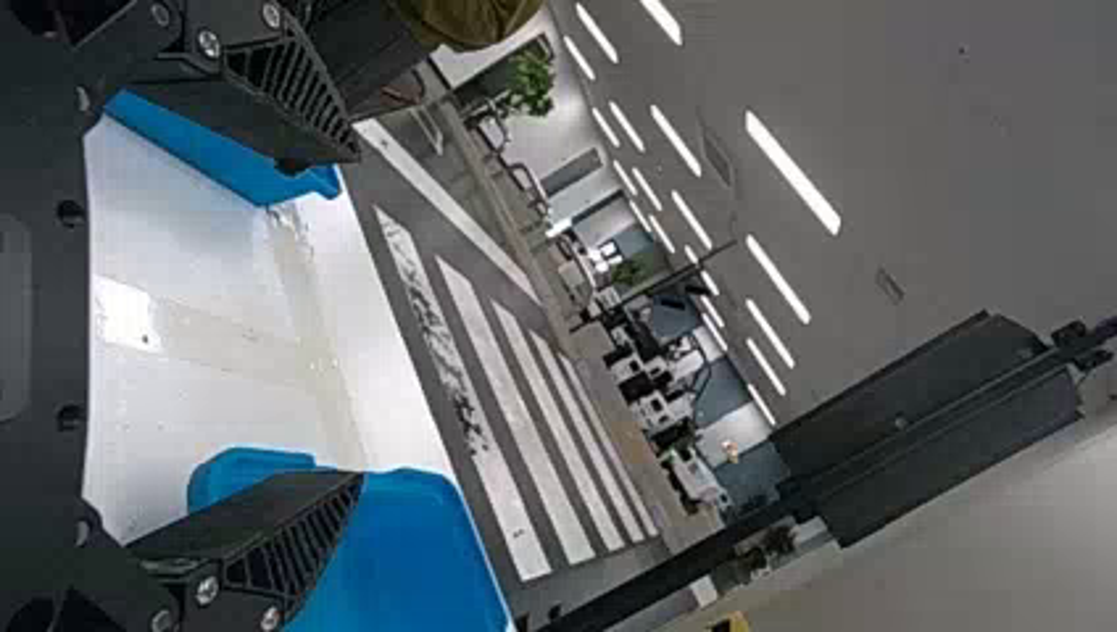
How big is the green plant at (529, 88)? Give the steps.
Real span: about 82.6 cm
Edge pixels: (527, 114), (533, 53)
Apparent span = sqrt((533 - 527)^2 + (114 - 53)^2) = 61 px
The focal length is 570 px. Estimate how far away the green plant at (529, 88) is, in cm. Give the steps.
Distance = focal length * real span / apparent span = 570 * 82.6 / 61 = 771.8 cm
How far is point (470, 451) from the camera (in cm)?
272.8
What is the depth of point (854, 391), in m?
1.618
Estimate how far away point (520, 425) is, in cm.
366.2
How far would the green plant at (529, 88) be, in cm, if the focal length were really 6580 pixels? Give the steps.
Distance = focal length * real span / apparent span = 6580 * 82.6 / 61 = 8910.0 cm
